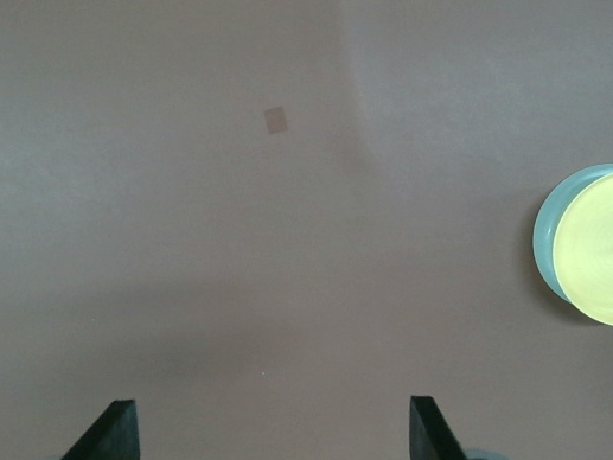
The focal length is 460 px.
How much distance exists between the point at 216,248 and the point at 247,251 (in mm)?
39

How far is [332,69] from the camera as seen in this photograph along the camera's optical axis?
1.802 feet

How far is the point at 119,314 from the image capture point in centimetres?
58.2

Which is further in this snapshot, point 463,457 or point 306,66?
point 306,66

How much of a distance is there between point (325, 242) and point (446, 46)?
0.274 meters

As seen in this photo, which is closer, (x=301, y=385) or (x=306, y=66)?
(x=306, y=66)

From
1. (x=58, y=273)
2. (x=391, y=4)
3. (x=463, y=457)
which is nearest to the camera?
(x=463, y=457)

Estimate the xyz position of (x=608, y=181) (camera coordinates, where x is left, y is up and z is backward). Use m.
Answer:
(-0.362, 0.058, -0.548)

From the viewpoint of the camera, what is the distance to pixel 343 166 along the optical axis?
56.0cm

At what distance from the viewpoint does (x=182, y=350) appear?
1.920 ft

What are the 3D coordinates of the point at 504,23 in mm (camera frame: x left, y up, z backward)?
(-234, 244, -541)

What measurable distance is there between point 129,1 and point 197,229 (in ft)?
0.930

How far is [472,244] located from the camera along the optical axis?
22.33 inches

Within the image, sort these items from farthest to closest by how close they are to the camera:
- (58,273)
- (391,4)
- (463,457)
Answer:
(58,273) → (391,4) → (463,457)

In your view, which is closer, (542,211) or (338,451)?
(542,211)

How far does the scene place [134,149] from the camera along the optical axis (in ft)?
1.845

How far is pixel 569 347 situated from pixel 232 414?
1.437ft

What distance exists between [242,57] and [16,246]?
370mm

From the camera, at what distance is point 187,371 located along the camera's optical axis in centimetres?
58.8

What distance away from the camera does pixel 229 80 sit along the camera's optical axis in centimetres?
55.2

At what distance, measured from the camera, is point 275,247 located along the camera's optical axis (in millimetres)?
571

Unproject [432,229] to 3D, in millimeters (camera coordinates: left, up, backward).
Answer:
(-154, 1, -566)

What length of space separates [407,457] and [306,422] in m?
0.139
